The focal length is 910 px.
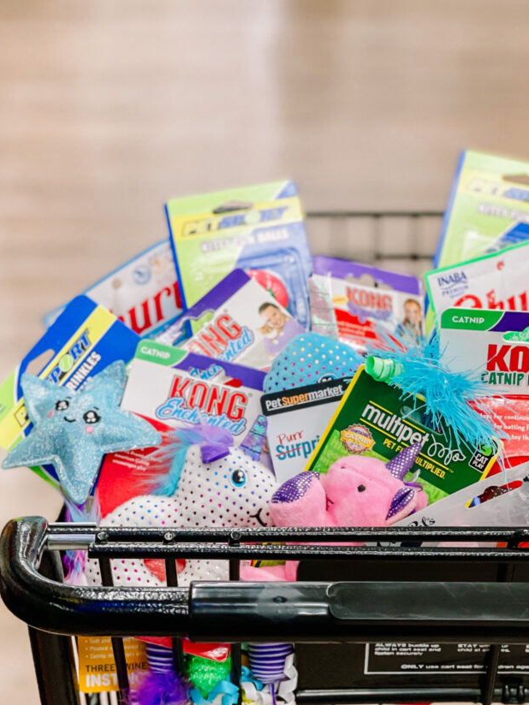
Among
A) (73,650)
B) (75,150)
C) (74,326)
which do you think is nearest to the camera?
(73,650)

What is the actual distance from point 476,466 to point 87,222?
1.83 m

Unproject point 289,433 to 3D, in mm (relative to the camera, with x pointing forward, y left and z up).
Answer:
(724, -20, -64)

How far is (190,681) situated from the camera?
0.62m

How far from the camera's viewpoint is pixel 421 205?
238cm

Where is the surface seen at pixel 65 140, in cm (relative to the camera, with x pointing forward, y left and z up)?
(270, 58, 62)

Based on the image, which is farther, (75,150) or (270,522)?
(75,150)

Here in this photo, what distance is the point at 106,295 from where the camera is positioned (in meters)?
0.91

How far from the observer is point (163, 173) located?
100 inches

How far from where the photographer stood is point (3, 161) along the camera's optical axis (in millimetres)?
2604

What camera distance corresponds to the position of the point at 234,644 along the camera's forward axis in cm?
57

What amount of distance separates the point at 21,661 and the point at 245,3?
114 inches

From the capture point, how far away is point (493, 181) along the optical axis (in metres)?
1.00

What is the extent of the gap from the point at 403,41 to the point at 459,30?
22cm

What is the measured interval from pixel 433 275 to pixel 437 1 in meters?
3.11

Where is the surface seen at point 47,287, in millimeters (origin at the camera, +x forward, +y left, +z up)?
(2132, 506, 152)

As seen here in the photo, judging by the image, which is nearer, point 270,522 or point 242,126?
point 270,522

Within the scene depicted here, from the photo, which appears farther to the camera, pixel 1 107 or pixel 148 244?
pixel 1 107

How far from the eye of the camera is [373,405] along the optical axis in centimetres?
69

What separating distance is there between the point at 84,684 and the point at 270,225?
0.50 metres

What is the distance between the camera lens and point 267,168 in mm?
2590

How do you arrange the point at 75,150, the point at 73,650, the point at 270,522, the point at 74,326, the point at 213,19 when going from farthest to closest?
the point at 213,19
the point at 75,150
the point at 74,326
the point at 270,522
the point at 73,650

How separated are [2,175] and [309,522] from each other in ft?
7.01
